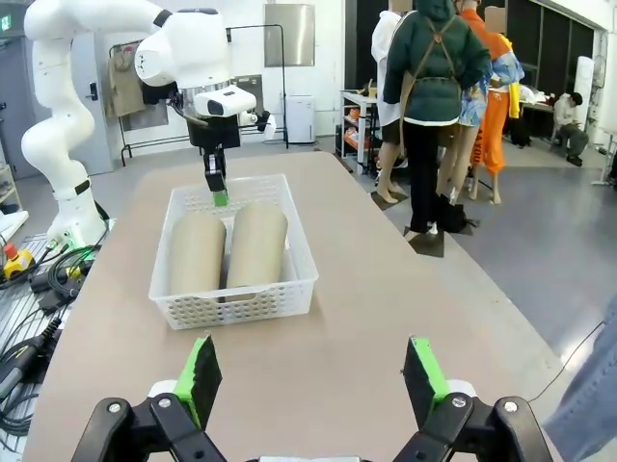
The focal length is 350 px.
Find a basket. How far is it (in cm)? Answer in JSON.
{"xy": [287, 297], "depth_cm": 44.1}
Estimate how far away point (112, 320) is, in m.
0.456
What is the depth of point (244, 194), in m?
0.638
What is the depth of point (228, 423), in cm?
33.2
